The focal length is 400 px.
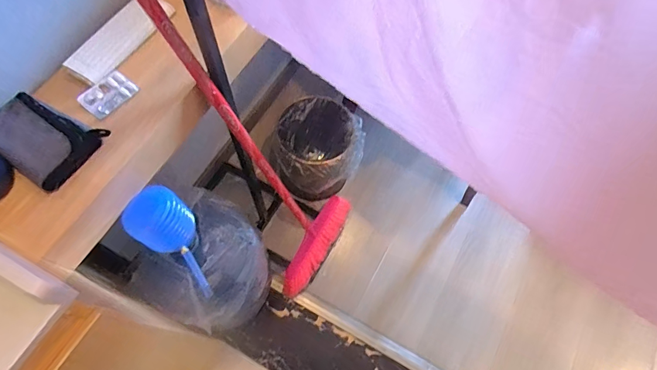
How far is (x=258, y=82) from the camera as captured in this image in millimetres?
1219

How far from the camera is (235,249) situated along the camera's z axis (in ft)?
2.662

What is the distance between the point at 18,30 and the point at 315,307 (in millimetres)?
886

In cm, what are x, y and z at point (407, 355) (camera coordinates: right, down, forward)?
(21.5, 46.2, 109.8)

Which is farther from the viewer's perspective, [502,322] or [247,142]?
[502,322]

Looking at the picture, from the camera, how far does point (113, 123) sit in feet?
1.903

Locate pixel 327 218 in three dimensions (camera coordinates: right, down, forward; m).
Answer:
(-0.002, 0.094, 1.130)

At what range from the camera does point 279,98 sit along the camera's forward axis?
1.360 m

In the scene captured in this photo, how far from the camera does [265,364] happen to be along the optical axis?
1059 millimetres

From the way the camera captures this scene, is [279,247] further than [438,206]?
No

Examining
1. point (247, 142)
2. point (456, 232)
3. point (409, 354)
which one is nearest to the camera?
point (247, 142)

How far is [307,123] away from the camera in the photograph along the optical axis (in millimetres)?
1142

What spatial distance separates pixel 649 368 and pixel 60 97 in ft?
4.927

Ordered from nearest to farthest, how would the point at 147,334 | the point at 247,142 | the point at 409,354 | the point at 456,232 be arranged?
the point at 147,334, the point at 247,142, the point at 409,354, the point at 456,232

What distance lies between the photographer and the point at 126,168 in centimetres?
57.0

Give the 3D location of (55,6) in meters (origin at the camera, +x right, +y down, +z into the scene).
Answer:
(-0.440, -0.287, 0.651)

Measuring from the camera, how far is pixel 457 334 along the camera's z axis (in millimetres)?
1126

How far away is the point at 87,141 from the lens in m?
0.566

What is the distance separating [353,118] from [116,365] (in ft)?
2.518

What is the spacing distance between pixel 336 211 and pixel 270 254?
222 mm

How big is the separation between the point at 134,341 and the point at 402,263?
82.4 centimetres

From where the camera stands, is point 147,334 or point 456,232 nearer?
point 147,334

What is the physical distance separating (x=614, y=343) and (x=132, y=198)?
127.0 centimetres
